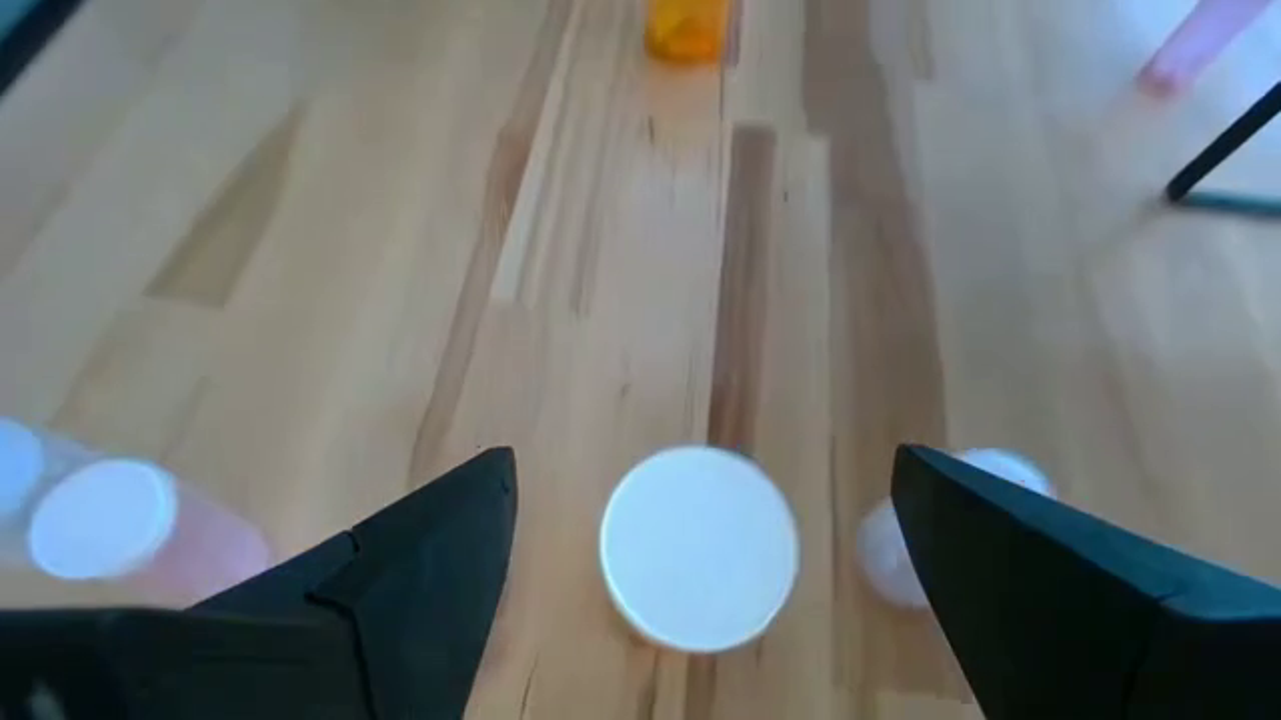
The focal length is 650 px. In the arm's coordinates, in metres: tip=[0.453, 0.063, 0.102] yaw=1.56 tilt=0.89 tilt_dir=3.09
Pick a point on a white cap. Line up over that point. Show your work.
White cap: at (701, 545)
Spot straight below the gripper: (690, 537)
Offset right in the picture ≈ 0.003 m
Offset up in the picture ≈ -0.002 m
Picture right, in the arm's axes = (cos(yaw), sin(yaw)) = (cos(1.56), sin(1.56)) = (0.011, 1.000)
Picture up, in the arm's axes = (-sin(yaw), cos(yaw)) = (-1.000, 0.011)
Move = offset right × picture right + offset up × picture up = 0.003 × (0.011, 1.000) + (-0.002) × (-1.000, 0.011) = (0.002, 0.003) m
Target = tip + move = (0.453, 0.063) + (0.002, 0.003) = (0.455, 0.066) m
Distance to move = √(0.002² + 0.003²) = 0.004 m
Already lined up (within 0.02 m)? 0.004 < 0.02, so yes
